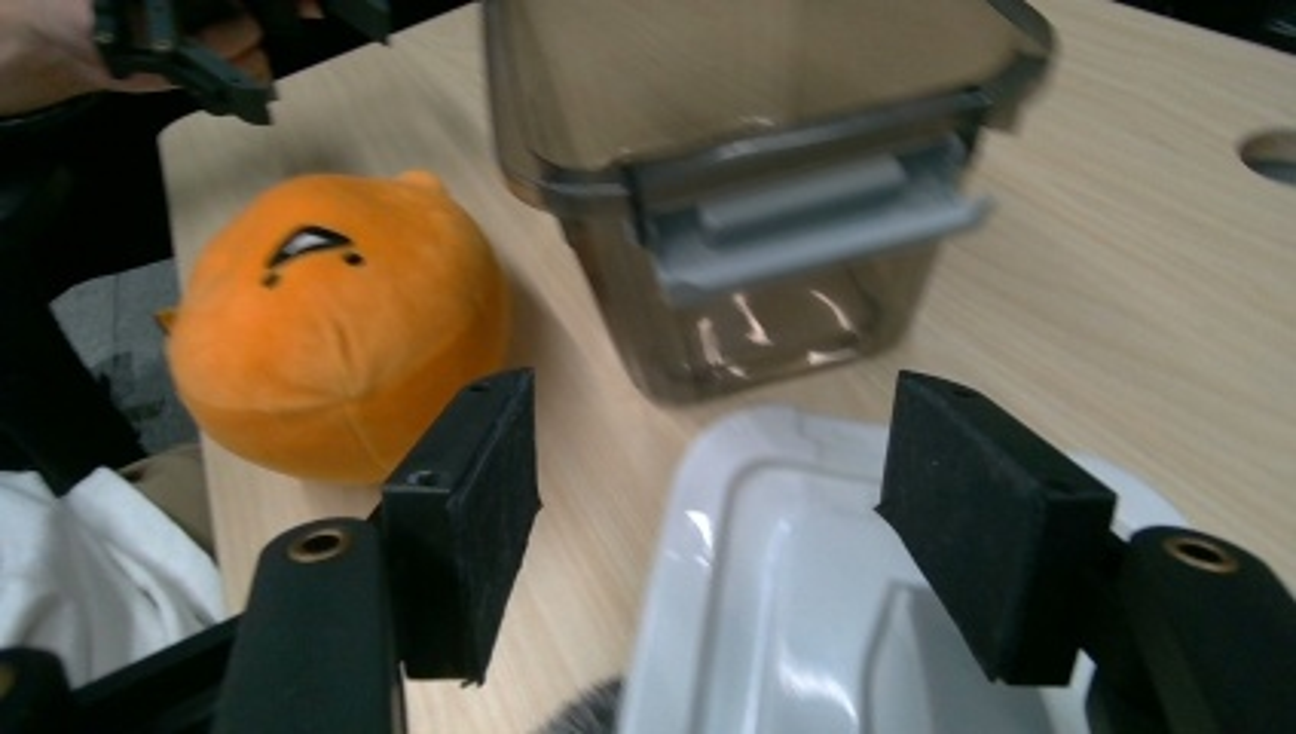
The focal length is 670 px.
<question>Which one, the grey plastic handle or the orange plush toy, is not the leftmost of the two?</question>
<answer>The grey plastic handle</answer>
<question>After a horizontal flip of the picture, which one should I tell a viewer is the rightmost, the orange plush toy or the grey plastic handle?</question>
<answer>The orange plush toy</answer>
